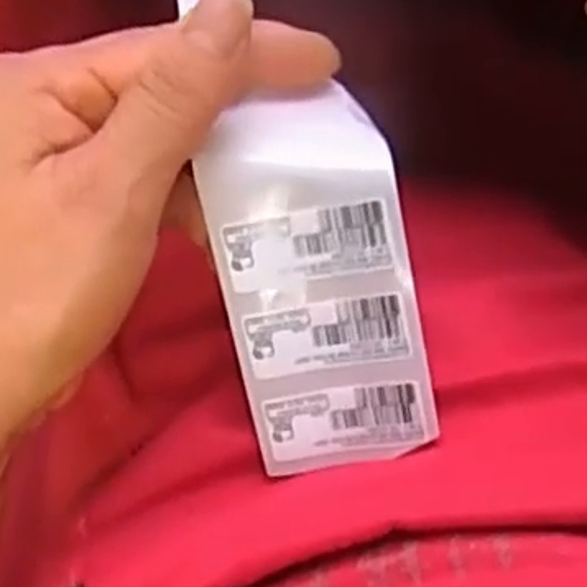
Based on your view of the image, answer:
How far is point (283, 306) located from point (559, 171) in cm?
18.5

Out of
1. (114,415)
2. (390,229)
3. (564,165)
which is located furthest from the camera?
(564,165)

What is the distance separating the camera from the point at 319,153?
0.864 feet

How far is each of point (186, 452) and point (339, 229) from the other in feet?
0.268

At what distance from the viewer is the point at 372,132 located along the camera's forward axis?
0.873 feet

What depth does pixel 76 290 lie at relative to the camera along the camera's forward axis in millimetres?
235

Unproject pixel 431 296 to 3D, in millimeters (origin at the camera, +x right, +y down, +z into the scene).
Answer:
(45, 1, 320)

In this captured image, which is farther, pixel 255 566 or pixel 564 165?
pixel 564 165

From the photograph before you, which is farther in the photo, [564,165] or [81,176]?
[564,165]

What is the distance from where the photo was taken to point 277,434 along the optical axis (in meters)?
0.282

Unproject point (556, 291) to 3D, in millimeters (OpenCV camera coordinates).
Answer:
(86, -1, 320)

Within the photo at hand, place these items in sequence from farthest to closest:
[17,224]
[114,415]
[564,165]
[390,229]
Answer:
[564,165], [114,415], [390,229], [17,224]

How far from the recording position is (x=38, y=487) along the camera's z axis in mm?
334

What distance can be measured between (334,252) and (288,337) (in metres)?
0.028

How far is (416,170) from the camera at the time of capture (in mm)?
430

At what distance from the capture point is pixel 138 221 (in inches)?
9.36

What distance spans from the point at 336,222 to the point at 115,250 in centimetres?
6.0

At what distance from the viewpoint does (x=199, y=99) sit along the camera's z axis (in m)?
0.242

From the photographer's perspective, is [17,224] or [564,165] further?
[564,165]

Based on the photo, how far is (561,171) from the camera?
0.407 metres

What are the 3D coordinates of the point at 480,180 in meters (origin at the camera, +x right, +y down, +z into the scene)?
(0.080, -0.049, 0.421)

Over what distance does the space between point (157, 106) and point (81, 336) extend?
0.188 ft

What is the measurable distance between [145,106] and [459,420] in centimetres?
11.9
